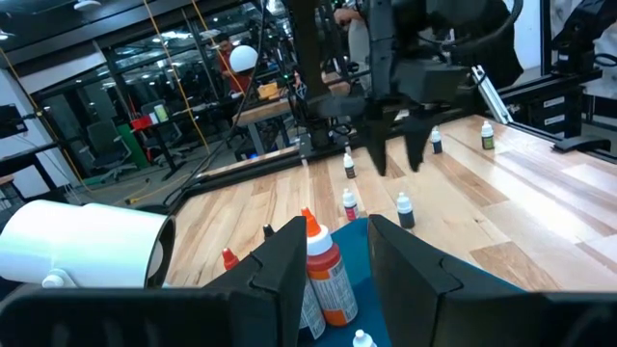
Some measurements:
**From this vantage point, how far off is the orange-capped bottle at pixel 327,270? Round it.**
0.3 m.

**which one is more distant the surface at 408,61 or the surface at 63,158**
The surface at 63,158.

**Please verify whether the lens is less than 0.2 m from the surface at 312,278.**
Nope.

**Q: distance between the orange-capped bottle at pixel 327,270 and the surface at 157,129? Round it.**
3.8 m.

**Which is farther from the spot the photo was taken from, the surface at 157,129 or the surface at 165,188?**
The surface at 157,129.

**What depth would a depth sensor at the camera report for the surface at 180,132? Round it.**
3.8 m.

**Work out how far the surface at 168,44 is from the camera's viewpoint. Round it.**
3.9 m.

